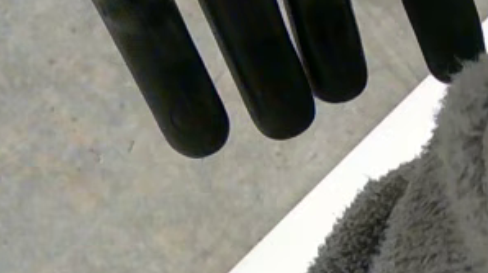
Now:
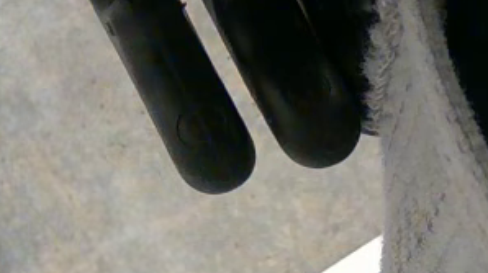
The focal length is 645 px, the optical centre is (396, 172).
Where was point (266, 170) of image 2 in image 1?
[121, 212]
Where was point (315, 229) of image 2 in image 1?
[184, 260]
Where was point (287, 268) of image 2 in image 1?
out of view
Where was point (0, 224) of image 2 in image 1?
out of view
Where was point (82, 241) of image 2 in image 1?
out of view
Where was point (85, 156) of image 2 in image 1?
out of view
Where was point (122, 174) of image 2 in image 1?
out of view
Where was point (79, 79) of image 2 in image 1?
out of view
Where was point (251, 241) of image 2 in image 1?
out of view
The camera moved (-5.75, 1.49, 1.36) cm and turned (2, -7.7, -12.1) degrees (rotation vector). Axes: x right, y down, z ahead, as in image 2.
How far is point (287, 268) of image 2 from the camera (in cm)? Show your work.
Match in image 1: out of view, so can't triangulate
Depth ~ 62.5 cm
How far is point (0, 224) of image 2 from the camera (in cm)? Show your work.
Match in image 1: out of view, so can't triangulate
Depth ~ 57.8 cm
